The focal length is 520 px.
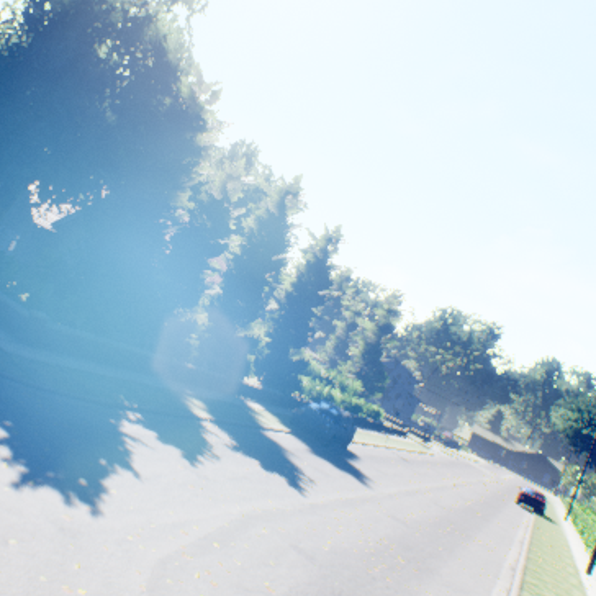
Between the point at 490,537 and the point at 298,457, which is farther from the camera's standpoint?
the point at 490,537

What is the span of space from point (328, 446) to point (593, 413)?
186 feet

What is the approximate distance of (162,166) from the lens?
17483 mm

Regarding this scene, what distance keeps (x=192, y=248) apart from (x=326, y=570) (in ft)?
43.1

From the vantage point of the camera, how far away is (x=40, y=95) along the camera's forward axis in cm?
1666

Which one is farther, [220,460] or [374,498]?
[374,498]

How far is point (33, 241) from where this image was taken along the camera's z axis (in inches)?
1131

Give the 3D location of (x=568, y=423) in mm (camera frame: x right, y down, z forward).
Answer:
(34299, 15591, 76219)

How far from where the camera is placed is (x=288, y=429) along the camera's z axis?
75.7 feet

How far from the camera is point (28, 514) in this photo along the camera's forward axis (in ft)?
20.7

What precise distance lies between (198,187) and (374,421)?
29123 mm

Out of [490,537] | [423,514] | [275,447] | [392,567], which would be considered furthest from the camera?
[490,537]

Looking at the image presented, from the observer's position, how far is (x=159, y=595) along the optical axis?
6.31 meters

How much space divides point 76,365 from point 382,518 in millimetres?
9825

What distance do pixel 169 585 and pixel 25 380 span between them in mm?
6208

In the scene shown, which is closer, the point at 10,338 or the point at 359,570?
the point at 359,570

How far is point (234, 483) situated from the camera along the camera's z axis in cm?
1205

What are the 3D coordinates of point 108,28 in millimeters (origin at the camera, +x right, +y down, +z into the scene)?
(-6689, -9553, 16891)

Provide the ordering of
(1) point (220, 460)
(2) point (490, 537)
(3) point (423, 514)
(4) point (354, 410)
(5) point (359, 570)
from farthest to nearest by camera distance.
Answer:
(4) point (354, 410)
(2) point (490, 537)
(3) point (423, 514)
(1) point (220, 460)
(5) point (359, 570)

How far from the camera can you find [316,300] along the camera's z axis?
3099 cm

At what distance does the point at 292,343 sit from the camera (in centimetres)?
3116

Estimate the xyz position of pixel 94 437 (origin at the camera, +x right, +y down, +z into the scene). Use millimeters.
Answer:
(-3967, 2674, 10000)

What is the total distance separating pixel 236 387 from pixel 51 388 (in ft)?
46.4
